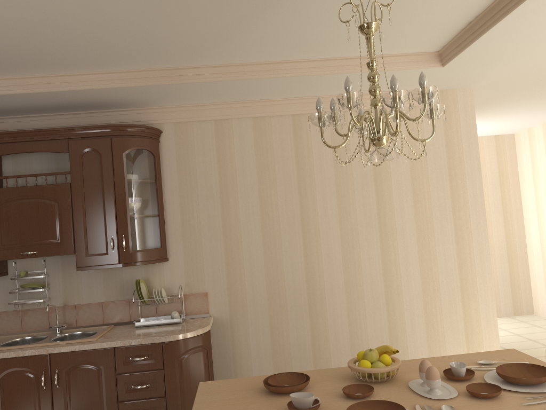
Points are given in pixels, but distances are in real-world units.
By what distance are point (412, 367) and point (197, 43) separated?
2.12m

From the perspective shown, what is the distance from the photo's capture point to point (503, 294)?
645cm

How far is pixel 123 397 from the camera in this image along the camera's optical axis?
3.04 meters

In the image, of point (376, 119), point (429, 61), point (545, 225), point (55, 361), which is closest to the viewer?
point (376, 119)

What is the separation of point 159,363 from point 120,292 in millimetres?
814

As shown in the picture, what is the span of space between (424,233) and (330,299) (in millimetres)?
935

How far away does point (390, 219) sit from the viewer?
151 inches

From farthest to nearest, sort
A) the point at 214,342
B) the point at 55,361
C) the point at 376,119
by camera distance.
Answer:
1. the point at 214,342
2. the point at 55,361
3. the point at 376,119

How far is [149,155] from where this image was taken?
11.7ft

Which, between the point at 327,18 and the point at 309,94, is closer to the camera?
the point at 327,18

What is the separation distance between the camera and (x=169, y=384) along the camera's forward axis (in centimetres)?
306

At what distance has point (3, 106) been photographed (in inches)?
133

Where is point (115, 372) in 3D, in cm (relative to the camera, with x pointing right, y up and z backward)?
(-101, -108, -305)

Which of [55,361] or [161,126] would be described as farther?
[161,126]

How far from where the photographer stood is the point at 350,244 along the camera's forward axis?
3.80 m

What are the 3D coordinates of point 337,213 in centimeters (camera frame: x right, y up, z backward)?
(52, -7, -380)

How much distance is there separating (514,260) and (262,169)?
4.47m

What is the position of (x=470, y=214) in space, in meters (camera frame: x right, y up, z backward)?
(1.61, -0.08, -3.88)

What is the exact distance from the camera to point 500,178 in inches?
257

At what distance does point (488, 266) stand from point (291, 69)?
2.26 metres

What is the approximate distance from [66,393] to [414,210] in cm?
284

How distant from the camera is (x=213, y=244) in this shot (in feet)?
12.2

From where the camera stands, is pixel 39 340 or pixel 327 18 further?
pixel 39 340
